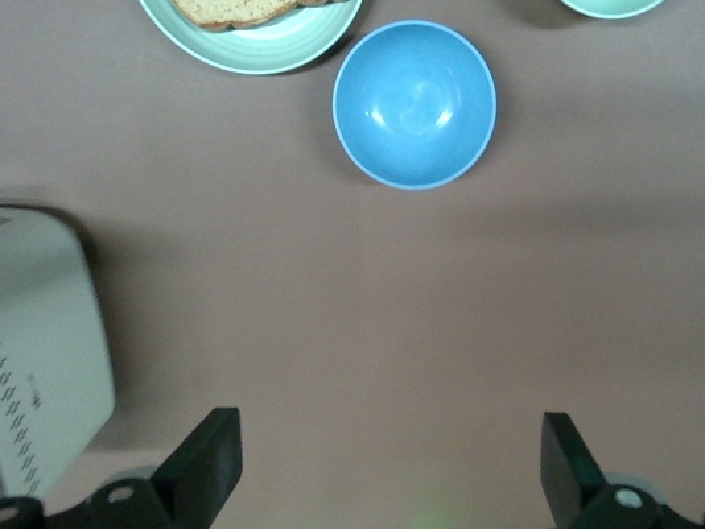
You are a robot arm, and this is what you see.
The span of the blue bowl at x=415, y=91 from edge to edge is 5 inches.
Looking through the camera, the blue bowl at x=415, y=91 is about 18 inches away.
